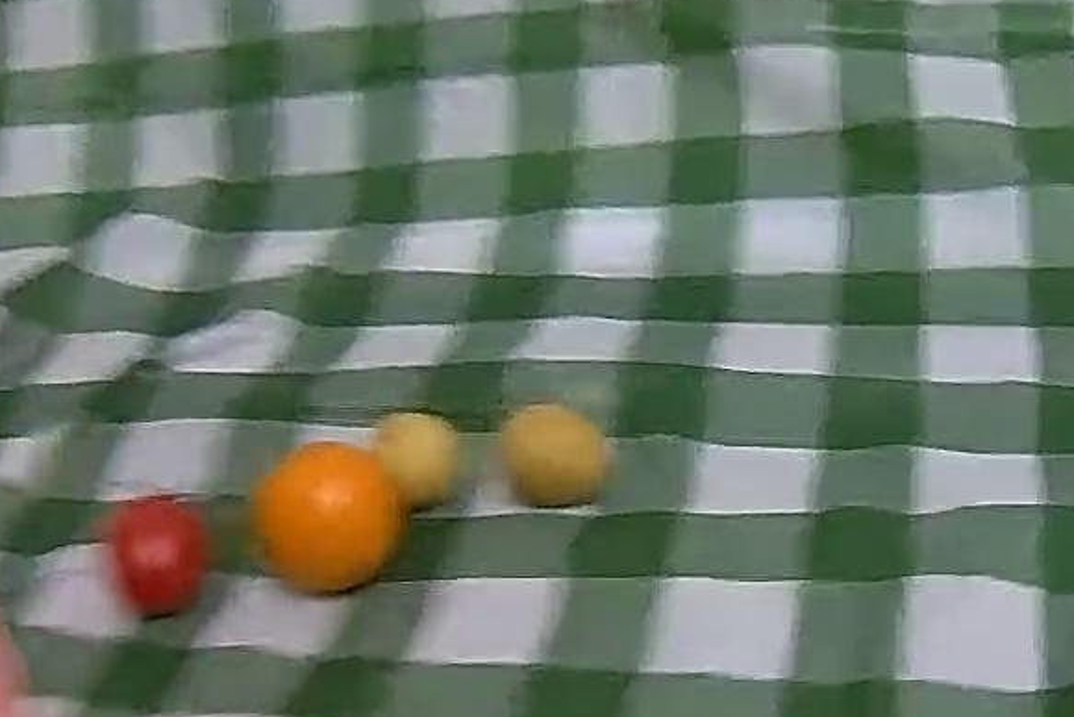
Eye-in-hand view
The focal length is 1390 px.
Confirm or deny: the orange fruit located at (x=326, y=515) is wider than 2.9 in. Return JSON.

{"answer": false}

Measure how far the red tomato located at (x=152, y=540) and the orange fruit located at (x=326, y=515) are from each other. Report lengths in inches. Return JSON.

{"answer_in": 2.1}

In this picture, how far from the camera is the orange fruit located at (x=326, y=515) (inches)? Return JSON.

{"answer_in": 13.1}

